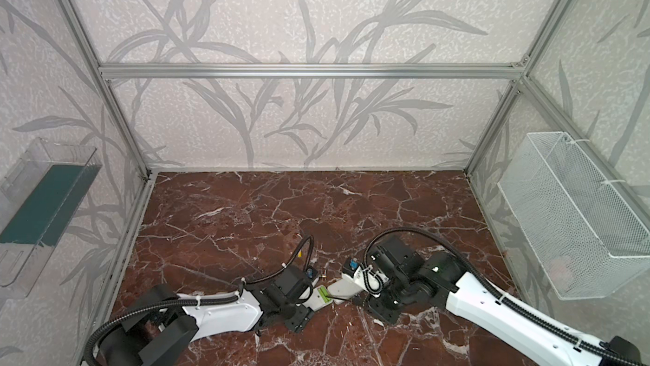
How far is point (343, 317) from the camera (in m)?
0.906
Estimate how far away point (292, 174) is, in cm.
124.8
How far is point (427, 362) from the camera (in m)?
0.835
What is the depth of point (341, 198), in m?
1.178
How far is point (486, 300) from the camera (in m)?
0.498
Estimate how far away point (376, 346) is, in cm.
85.7
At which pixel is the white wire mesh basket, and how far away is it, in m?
(584, 236), 0.651 m
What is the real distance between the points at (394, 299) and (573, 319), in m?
0.534
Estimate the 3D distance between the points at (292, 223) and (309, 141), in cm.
30.5
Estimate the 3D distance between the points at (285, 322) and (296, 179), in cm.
55.5
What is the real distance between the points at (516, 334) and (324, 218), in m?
0.686
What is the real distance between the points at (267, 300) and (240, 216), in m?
0.478
